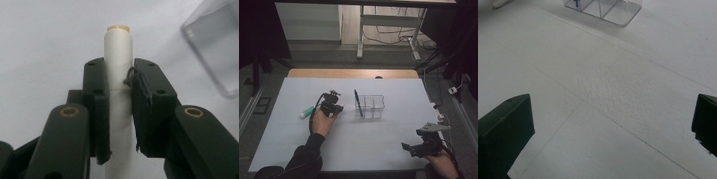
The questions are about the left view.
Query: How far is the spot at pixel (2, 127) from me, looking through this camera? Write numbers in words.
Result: Twelve centimetres
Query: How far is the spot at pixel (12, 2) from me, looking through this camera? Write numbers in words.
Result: Fourteen centimetres
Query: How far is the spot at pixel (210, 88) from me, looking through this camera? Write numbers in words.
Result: Fifteen centimetres
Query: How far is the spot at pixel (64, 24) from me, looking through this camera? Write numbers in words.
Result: Fourteen centimetres
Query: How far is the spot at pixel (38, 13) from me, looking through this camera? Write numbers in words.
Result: Fourteen centimetres
